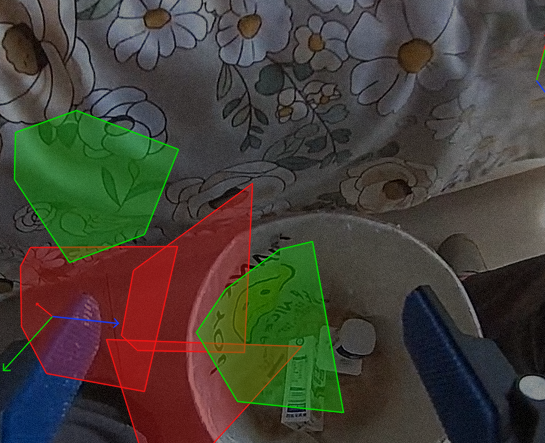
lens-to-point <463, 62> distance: 0.25 metres
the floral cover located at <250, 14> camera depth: 0.22 metres
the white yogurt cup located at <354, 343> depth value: 0.56 metres
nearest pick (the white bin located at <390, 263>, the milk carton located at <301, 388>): the white bin
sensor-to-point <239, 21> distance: 0.22 metres
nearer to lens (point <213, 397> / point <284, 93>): point <284, 93>
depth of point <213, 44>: 0.23 metres
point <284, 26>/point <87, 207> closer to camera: point <284, 26>
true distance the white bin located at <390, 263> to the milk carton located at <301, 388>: 0.22 metres
